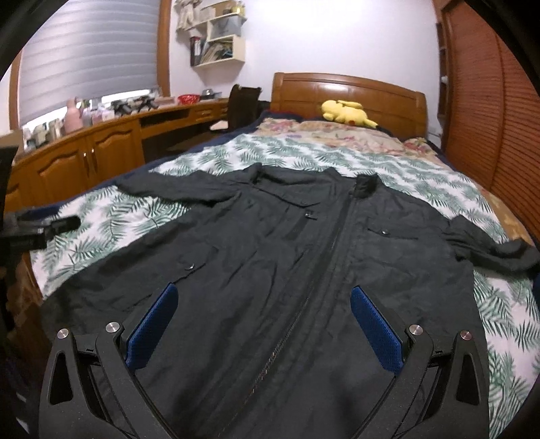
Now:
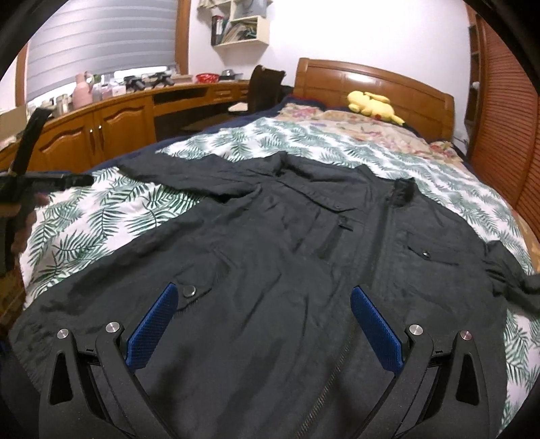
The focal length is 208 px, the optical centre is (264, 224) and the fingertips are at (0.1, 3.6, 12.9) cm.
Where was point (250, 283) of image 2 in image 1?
[233, 258]
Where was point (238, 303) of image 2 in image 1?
[224, 270]
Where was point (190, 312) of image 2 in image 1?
[190, 279]
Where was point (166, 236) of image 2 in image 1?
[168, 232]
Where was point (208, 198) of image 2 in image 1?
[198, 204]
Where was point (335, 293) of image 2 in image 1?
[299, 261]
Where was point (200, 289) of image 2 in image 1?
[196, 265]
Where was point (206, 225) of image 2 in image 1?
[199, 223]
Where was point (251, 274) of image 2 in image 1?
[234, 252]
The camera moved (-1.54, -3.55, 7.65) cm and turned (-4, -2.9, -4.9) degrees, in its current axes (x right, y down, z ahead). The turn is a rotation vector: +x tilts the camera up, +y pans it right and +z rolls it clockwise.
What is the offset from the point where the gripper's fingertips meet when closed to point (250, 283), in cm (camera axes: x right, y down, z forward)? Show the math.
Match in image 1: (233, 258)
Lens distortion: small
With the camera's turn undone = (233, 258) rotated by (4, 2.9, 4.9) degrees = (242, 241)
Disparity in y = 241 − 283 = -42 px
Pixels from centre = 241 − 224 = 17 px
Depth = (focal length × move down − pixels from centre × move ahead) ÷ disparity = (208 × (-3.55) − 17 × 7.65) ÷ (-42) = (-738.4 − 130.05) ÷ (-42) = -868.45 ÷ (-42) = 20.7 cm
Right of the camera = (x − centre x) × depth ÷ focal length = (250 − 264) × 20.7 ÷ 208 = -1.4 cm
Down from the camera = (y − centre y) × depth ÷ focal length = (283 − 224) × 20.7 ÷ 208 = 5.9 cm
Offset = (right, down, depth) − fingertips = (-1.4, 5.9, 20.7) − (0.1, 3.6, 12.9) = (-1.5, 2.3, 7.8) cm
Is that point where the fingertips would close? no
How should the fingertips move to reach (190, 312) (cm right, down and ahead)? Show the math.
Match in image 1: (190, 279)
Lens distortion: too large to triangulate
Depth ≈ 16.4 cm
Right of the camera ≈ -6.6 cm
Down from the camera ≈ 7.8 cm
Offset = (right, down, depth) − fingertips = (-6.6, 7.8, 16.4) − (0.1, 3.6, 12.9) = (-6.7, 4.2, 3.5) cm
Is that point where the fingertips would close? no
